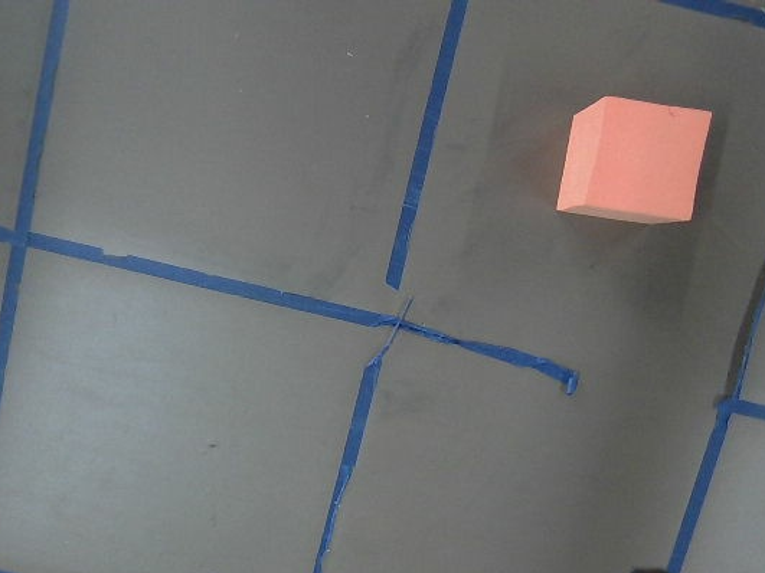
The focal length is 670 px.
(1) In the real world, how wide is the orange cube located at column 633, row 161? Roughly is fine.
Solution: 77 millimetres
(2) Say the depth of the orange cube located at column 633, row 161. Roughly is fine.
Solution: 369 millimetres
